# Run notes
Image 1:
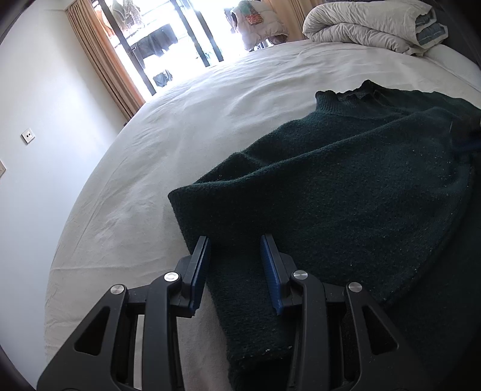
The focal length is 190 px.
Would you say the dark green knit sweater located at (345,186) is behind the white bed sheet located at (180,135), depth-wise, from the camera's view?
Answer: No.
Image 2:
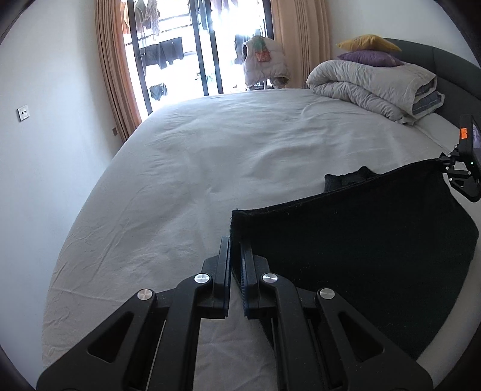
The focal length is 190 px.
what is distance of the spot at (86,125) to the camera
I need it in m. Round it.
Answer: Depth: 1.16 meters.
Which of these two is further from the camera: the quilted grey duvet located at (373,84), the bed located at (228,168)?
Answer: The quilted grey duvet sits farther back.
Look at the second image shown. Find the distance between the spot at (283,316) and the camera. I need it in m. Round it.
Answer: Somewhere near 0.05 meters.
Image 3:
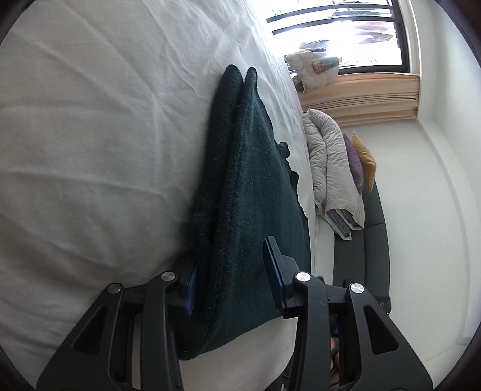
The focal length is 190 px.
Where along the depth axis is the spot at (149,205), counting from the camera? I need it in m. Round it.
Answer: Looks like 0.09 meters.
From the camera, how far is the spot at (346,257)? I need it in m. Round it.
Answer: Roughly 1.35 meters.
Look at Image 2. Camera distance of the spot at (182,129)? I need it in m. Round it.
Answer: Somewhere near 0.63 meters.
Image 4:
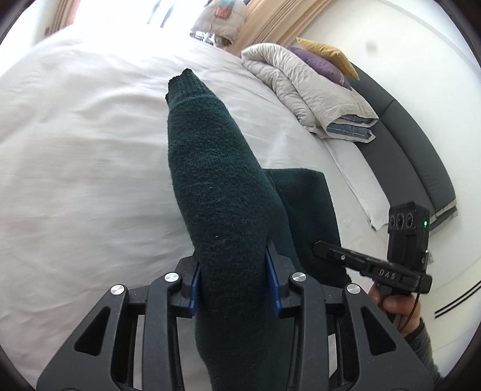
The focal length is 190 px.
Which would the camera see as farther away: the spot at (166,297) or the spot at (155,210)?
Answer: The spot at (155,210) is deeper.
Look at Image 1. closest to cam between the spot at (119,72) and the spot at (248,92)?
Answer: The spot at (248,92) is nearer the lens.
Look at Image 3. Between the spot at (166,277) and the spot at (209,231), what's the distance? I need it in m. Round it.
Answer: My estimate is 0.04 meters.
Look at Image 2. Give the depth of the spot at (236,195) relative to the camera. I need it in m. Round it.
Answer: Somewhere near 0.32 meters.
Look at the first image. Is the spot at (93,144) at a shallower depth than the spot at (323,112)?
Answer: No.
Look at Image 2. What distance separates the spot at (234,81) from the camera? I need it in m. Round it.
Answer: 2.14 meters.
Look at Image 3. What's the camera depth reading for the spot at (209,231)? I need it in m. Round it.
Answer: About 0.11 meters from the camera.
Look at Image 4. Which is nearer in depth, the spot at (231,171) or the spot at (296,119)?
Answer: Should be the spot at (231,171).
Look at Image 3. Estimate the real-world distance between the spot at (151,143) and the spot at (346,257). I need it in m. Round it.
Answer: Roughly 1.71 meters.
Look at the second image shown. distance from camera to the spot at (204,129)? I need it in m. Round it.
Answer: The depth is 0.60 meters.
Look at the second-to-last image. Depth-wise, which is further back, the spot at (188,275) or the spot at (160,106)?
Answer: Probably the spot at (160,106).
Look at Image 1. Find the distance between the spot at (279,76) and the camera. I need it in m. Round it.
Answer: It's roughly 0.38 meters from the lens.
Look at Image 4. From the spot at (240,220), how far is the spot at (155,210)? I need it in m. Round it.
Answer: roughly 0.19 meters
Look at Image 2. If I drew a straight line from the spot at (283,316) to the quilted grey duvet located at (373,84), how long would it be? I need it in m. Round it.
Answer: 1.20 meters
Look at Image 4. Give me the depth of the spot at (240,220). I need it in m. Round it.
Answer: Roughly 0.10 meters from the viewpoint.
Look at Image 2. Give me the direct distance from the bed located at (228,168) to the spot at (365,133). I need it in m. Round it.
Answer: Around 0.52 meters, point to point.
